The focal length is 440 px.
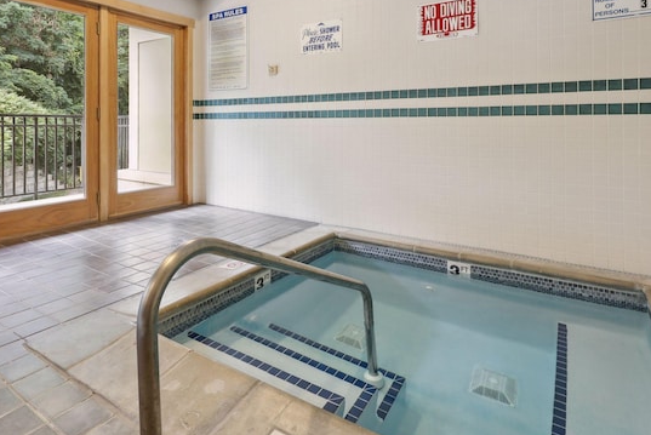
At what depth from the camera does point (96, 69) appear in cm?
380

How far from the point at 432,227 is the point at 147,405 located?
2867 millimetres

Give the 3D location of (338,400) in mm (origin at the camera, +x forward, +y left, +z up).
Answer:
(1770, -52, -742)

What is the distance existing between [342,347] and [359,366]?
0.20m

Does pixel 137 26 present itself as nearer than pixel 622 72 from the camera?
No

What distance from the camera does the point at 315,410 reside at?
141 centimetres

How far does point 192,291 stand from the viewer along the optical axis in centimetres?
229

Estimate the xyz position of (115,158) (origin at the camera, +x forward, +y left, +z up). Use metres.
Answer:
(4.03, 1.97, 0.56)

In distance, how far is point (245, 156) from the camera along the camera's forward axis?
14.9ft

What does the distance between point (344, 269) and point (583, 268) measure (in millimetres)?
1618

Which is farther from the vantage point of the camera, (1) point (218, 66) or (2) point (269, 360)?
(1) point (218, 66)

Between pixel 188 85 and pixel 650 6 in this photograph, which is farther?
pixel 188 85

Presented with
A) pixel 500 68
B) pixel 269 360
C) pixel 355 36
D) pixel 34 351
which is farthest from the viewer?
pixel 355 36

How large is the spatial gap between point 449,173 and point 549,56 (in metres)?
1.02

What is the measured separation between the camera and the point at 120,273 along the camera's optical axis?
2.62 metres

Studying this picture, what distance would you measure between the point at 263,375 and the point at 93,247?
6.40ft

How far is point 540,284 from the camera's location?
2951mm

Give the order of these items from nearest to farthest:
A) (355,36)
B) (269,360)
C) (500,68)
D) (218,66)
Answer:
(269,360), (500,68), (355,36), (218,66)

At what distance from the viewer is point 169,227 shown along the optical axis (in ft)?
12.5

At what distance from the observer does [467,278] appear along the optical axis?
3.17 meters

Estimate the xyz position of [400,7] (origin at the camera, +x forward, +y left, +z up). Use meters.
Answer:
(3.53, -0.59, 1.67)

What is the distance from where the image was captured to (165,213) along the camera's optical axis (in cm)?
440

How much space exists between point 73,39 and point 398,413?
154 inches
